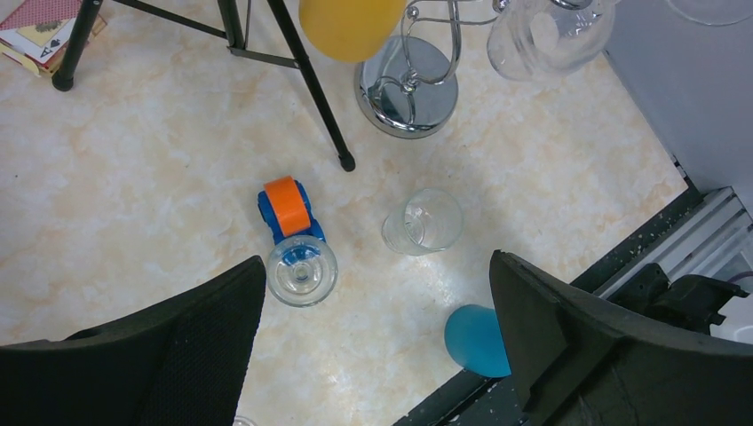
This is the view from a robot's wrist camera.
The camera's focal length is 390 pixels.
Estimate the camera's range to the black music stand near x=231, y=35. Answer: 44 centimeters
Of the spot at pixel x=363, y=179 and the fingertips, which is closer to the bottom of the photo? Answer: the fingertips
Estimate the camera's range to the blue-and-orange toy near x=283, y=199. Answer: 40 centimeters
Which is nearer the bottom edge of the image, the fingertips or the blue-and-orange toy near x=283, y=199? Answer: the fingertips
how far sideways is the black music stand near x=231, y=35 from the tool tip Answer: 18 centimeters to the left
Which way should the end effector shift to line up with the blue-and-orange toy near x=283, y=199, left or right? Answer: left
